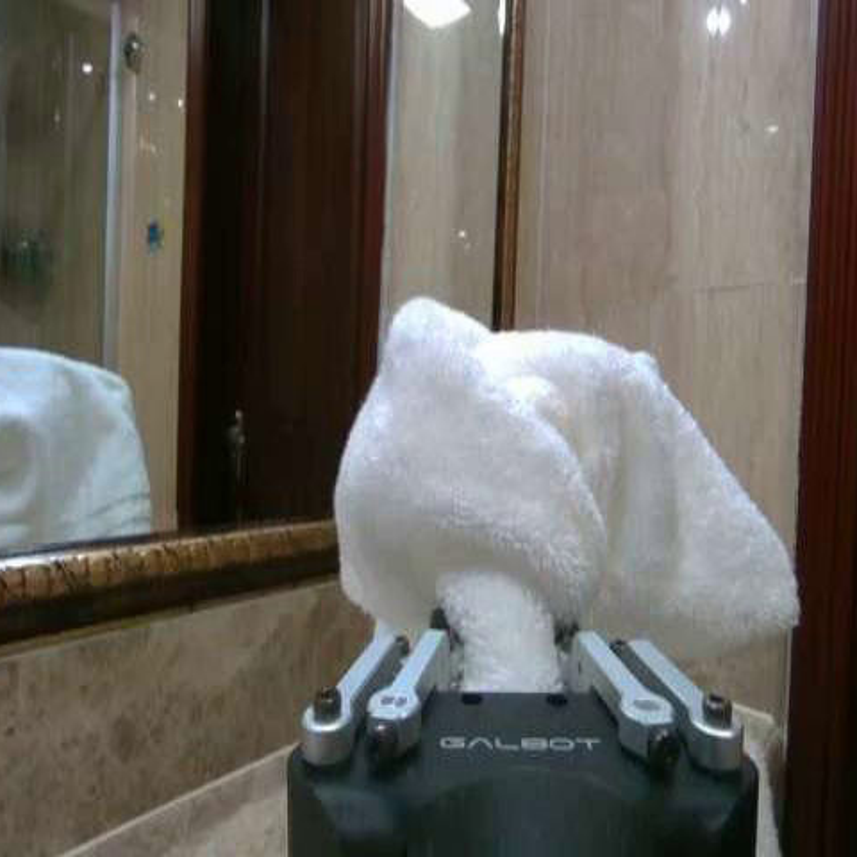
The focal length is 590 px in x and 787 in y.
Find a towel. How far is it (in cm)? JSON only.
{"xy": [529, 486], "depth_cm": 20.2}
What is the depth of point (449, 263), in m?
1.075
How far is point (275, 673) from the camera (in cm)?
58.1
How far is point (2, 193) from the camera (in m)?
1.179
